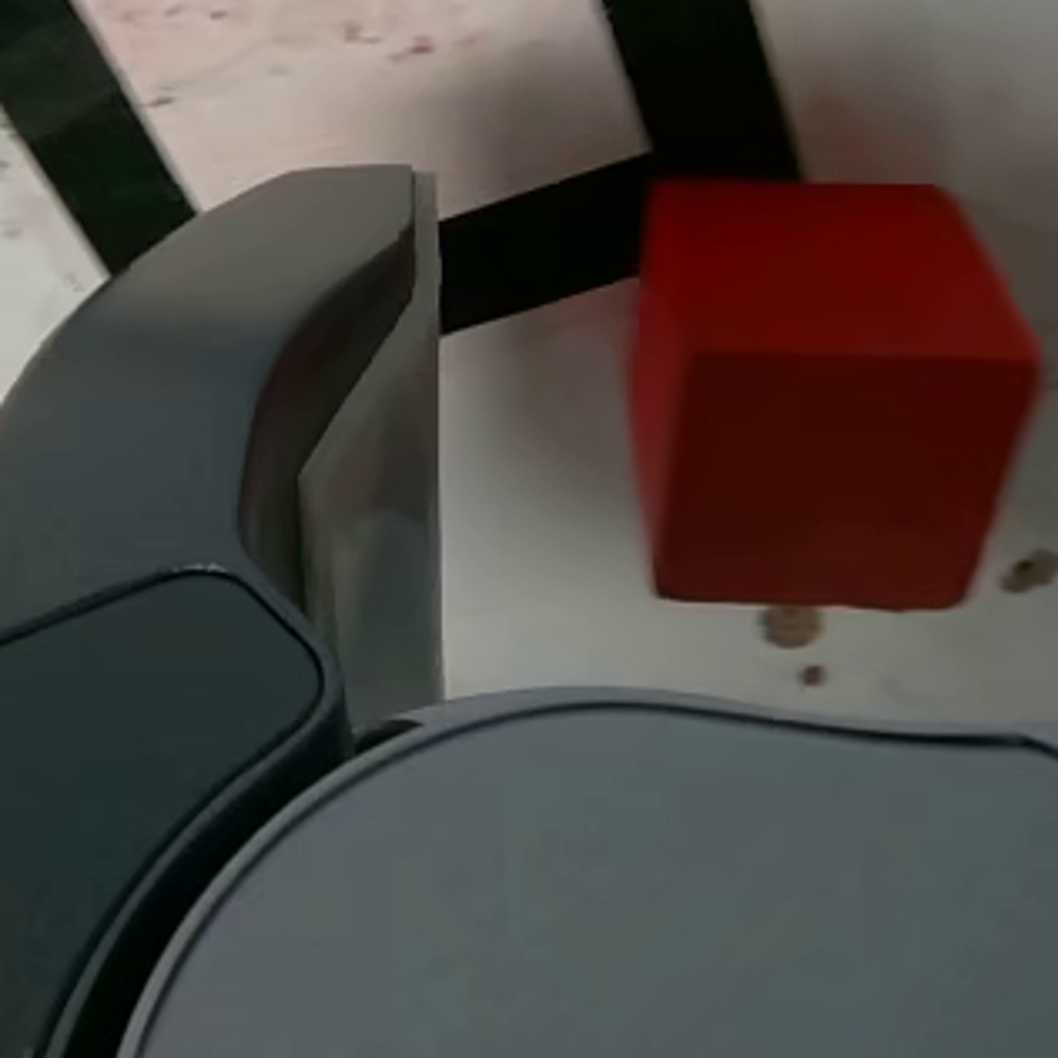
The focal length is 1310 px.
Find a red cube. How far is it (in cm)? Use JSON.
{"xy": [835, 386], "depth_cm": 14.0}
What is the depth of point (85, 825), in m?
0.064
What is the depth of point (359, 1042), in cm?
5.2
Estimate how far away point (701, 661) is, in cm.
23.2
